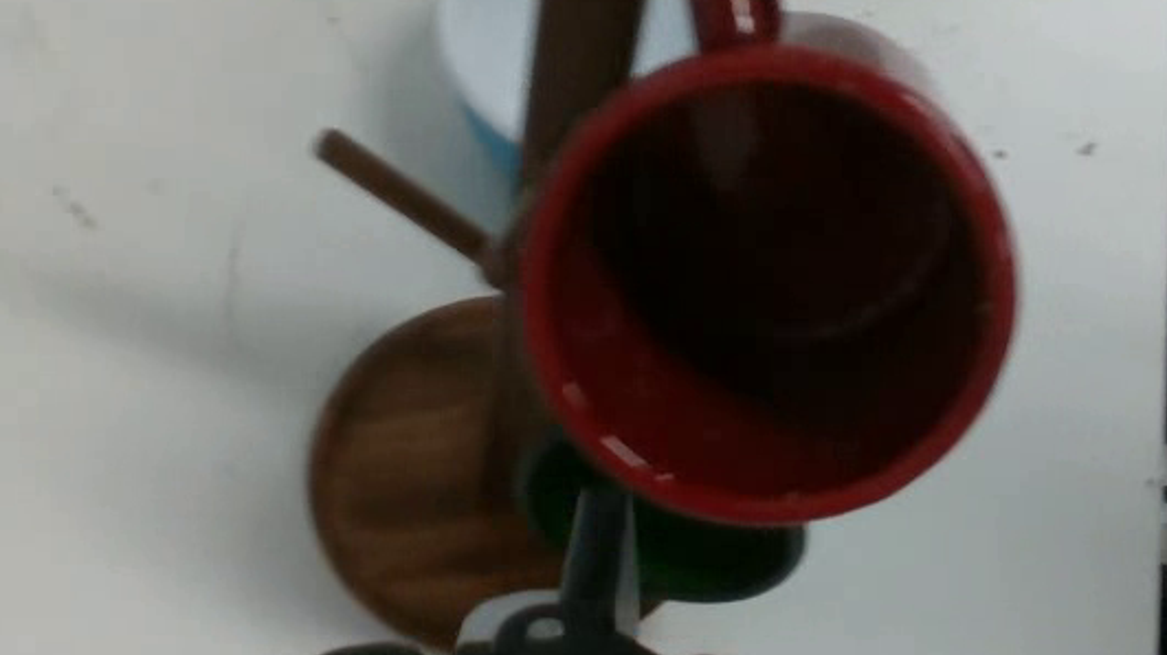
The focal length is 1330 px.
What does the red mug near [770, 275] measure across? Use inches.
3.8 in
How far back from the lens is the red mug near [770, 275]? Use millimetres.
354 mm
